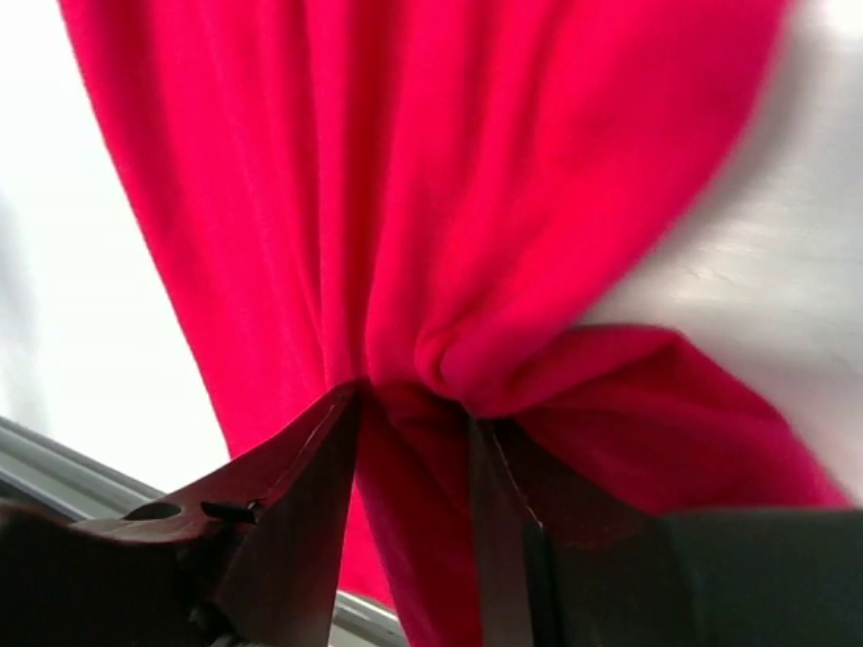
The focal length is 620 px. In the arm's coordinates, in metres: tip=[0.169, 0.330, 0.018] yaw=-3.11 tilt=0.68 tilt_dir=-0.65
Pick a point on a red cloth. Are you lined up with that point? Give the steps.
Red cloth: at (395, 158)
Going straight down, the gripper lands at: (412, 403)
Error right in the image ≈ -0.001 m
Error up in the image ≈ 0.058 m
Image right, in the arm's axes = (cos(yaw), sin(yaw)) = (cos(-3.11), sin(-3.11)) = (-1.000, -0.032)
Image up, in the arm's axes = (-sin(yaw), cos(yaw)) = (0.032, -1.000)
Move = error right × image right + error up × image up = -0.001 × (-1.000, -0.032) + 0.058 × (0.032, -1.000) = (0.003, -0.058) m
Goal = tip + move = (0.169, 0.330) + (0.003, -0.058) = (0.172, 0.272) m
Distance to move = √(0.003² + (-0.058)²) = 0.058 m
Lined up (within 0.02 m)? 0.058 ≥ 0.02, so no
